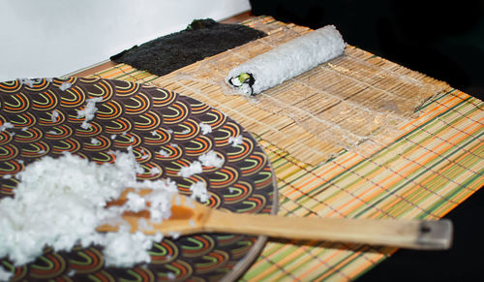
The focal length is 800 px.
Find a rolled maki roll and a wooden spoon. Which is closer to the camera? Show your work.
Rolled maki roll: at (287, 61), depth ≈ 94.0 cm
Wooden spoon: at (291, 227), depth ≈ 66.1 cm
Compare the depths: 66.1 < 94.0
Closer to the camera: wooden spoon
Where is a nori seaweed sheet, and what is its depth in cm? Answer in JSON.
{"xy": [186, 46], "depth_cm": 103.6}
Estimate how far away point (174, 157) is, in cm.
77.0
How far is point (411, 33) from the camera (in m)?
1.000
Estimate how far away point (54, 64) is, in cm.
115.4
